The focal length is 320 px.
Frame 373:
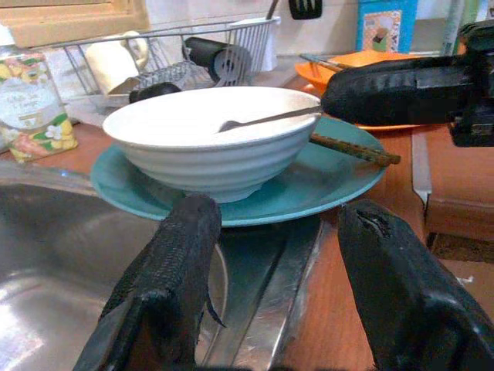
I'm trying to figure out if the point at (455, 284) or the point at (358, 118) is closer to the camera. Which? point at (455, 284)
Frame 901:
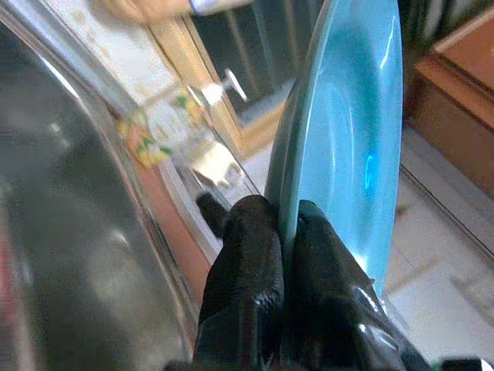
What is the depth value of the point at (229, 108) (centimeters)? 74.9
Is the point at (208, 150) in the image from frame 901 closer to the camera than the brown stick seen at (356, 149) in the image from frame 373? no
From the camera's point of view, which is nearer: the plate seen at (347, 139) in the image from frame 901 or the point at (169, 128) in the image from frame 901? plate seen at (347, 139) in the image from frame 901
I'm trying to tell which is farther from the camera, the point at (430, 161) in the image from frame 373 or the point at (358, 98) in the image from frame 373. point at (430, 161) in the image from frame 373
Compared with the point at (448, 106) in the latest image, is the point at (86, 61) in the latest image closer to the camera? yes
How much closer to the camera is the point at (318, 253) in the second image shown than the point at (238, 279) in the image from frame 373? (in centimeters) 11.5
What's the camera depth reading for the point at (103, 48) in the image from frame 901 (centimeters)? 42.4
